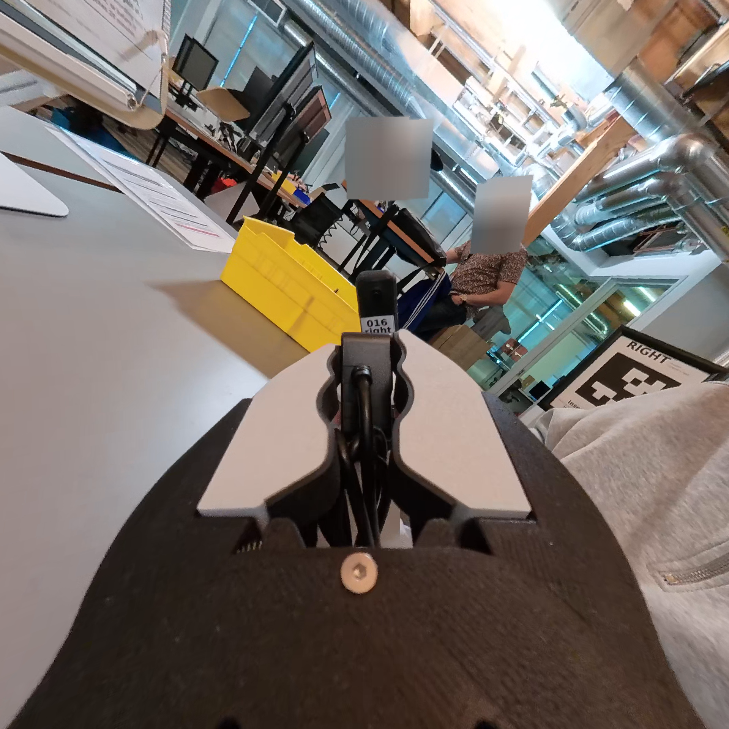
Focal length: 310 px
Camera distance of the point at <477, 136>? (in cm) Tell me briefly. The point at <477, 136> lies at roughly 404.8 centimetres from the camera.
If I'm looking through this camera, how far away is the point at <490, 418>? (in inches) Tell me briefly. The z-distance from the camera to the point at <490, 418> is 3.4 inches.
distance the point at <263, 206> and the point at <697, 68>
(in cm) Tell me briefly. From the point at <263, 206> to the point at <697, 68> it is 297.5 centimetres.
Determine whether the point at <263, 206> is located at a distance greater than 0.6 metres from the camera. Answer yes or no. yes
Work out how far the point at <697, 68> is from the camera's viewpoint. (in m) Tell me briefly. The point at <697, 68> appears at a camera distance of 2.009 metres.
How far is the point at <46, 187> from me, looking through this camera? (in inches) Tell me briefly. The point at <46, 187> appears at a camera distance of 13.8 inches.
